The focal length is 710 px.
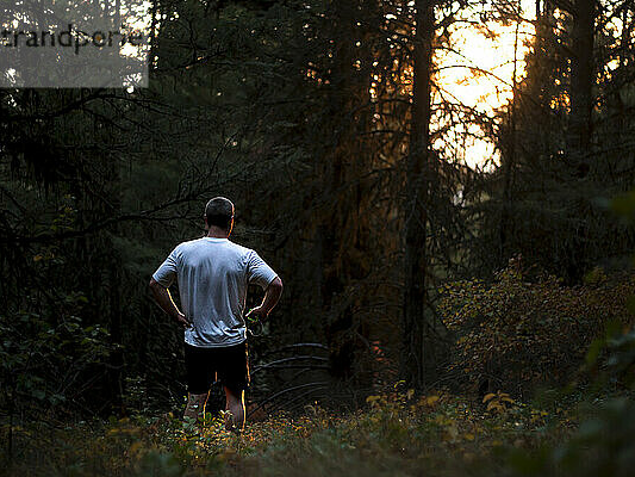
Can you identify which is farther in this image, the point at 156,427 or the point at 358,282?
the point at 358,282

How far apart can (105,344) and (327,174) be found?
7.26 metres

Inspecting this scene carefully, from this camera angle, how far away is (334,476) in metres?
3.37

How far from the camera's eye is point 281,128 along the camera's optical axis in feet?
44.7

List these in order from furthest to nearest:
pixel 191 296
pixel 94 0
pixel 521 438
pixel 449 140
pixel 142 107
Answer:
pixel 94 0
pixel 449 140
pixel 142 107
pixel 191 296
pixel 521 438

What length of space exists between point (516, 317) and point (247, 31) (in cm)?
588

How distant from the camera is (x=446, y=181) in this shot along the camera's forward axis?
11.6 meters

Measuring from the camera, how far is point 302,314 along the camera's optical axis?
16.9 metres

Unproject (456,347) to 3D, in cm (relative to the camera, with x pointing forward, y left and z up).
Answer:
(1177, -232, -182)

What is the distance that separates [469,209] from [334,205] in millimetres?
2811

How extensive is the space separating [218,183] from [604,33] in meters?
11.1

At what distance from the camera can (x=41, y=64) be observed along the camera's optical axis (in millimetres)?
9603

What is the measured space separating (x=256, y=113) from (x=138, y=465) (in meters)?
10.5

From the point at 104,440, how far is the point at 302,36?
953cm

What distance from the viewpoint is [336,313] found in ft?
42.5

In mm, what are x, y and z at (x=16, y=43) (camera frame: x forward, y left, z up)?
(8216, 3477, 2247)

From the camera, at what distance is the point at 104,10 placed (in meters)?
13.9

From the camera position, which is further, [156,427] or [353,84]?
[353,84]

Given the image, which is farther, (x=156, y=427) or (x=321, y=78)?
(x=321, y=78)

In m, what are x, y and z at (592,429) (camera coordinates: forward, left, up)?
(2.04, -0.80, -0.55)

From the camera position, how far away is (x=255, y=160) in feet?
31.4

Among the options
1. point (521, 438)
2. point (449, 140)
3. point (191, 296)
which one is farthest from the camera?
point (449, 140)

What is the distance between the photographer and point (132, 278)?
11750mm
